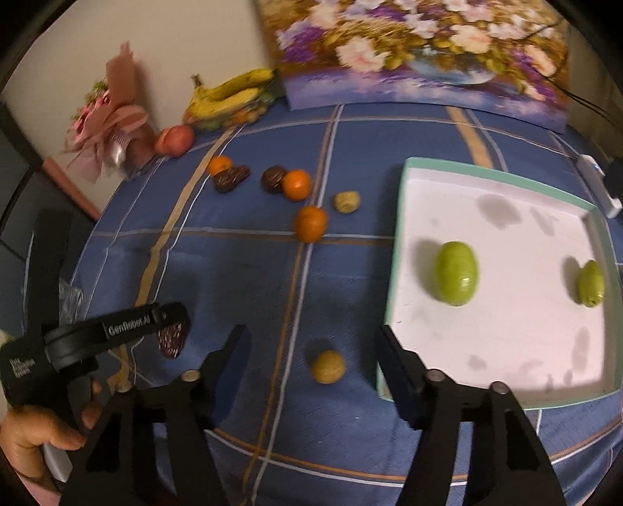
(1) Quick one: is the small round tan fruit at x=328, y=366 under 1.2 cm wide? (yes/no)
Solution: no
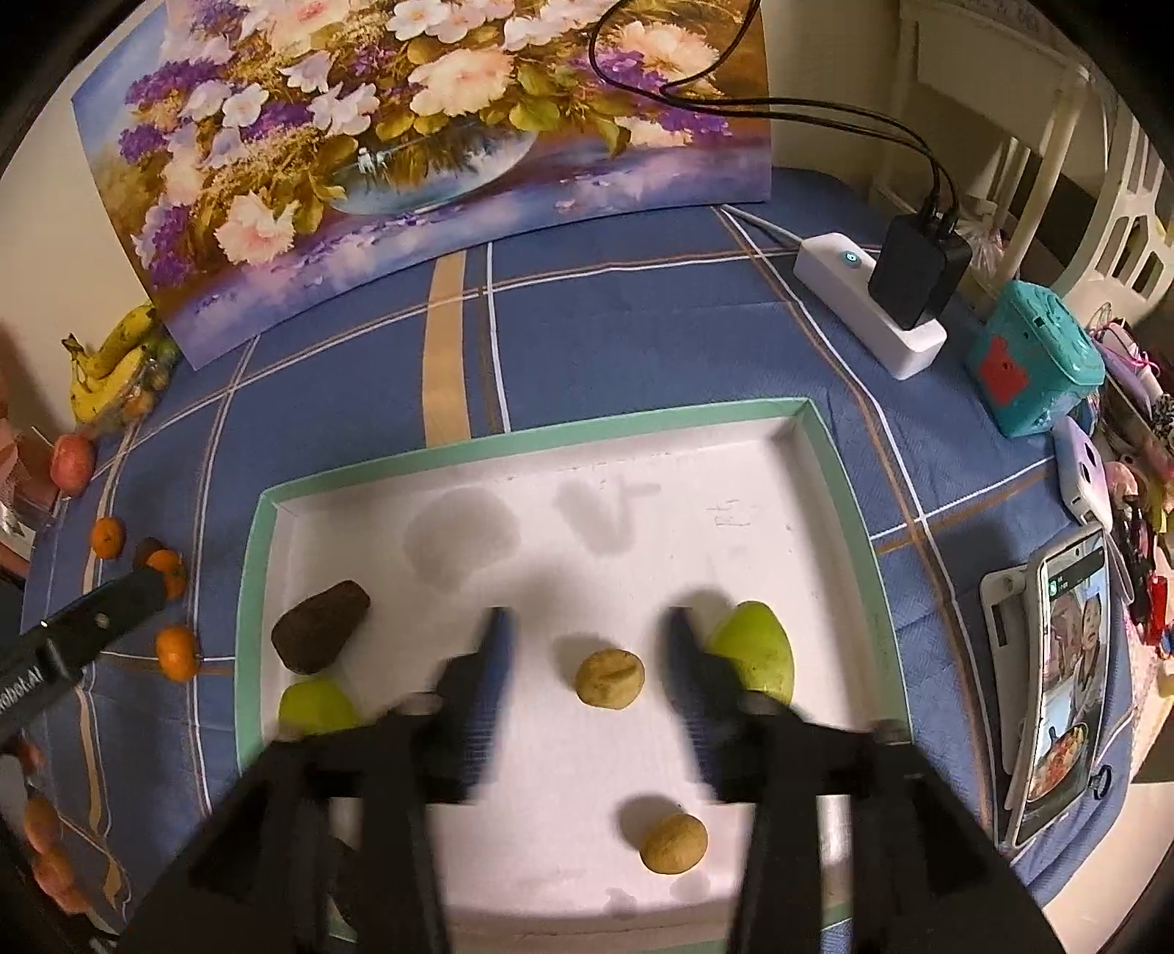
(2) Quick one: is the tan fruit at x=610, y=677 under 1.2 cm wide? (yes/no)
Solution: no
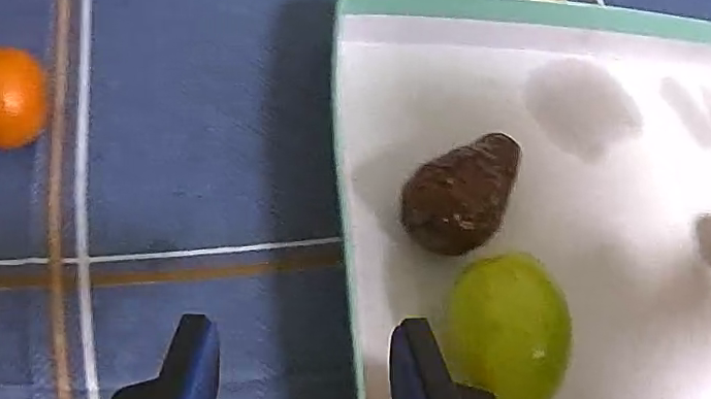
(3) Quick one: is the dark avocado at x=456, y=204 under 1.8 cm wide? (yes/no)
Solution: no
